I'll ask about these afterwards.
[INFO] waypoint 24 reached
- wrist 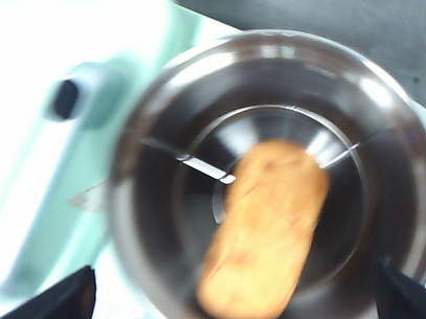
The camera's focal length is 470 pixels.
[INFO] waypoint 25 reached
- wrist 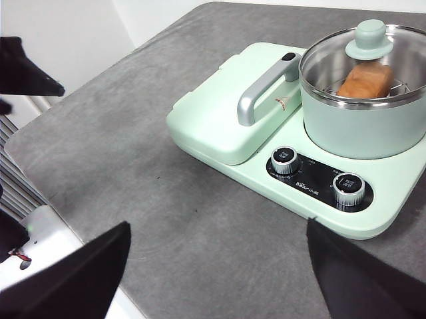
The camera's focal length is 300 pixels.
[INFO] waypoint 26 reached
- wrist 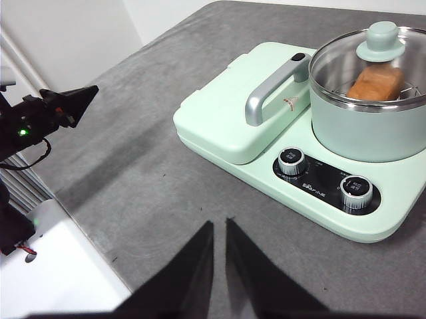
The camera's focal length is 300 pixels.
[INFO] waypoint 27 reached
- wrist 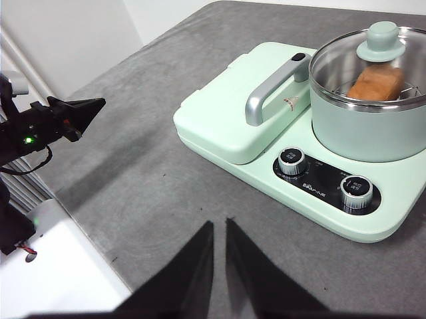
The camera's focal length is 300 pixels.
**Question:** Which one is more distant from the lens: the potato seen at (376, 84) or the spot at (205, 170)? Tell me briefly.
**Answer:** Probably the spot at (205, 170).

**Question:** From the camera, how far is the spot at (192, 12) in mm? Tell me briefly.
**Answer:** Looks like 1105 mm.

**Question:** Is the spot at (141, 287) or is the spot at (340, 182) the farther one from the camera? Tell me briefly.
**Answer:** The spot at (340, 182), I'd say.

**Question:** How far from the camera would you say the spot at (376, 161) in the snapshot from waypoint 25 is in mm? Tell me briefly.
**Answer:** That's 362 mm.

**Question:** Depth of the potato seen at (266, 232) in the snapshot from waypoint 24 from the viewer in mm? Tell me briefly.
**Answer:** Approximately 209 mm.

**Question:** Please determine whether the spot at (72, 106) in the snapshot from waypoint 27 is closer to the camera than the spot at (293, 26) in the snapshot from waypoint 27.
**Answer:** yes

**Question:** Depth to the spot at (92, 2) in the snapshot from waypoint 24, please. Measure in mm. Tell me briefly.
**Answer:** The spot at (92, 2) in the snapshot from waypoint 24 sits about 279 mm away.

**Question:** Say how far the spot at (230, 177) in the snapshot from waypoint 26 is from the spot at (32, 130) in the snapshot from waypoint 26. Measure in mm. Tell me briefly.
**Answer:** roughly 294 mm

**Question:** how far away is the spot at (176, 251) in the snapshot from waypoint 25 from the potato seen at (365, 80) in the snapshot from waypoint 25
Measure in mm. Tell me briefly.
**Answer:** roughly 322 mm

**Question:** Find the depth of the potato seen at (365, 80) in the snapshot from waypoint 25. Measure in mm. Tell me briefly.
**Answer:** Looks like 342 mm.

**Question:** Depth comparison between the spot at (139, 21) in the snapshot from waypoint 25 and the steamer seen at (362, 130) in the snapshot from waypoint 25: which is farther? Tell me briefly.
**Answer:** I'd go with the spot at (139, 21) in the snapshot from waypoint 25.

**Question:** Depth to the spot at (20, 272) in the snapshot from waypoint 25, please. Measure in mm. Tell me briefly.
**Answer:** The spot at (20, 272) in the snapshot from waypoint 25 sits about 464 mm away.

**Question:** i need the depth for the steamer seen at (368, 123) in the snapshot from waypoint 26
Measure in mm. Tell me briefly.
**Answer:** I'd estimate 325 mm.

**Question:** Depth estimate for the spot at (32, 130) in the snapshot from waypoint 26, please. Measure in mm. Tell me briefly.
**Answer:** Estimated at 421 mm.

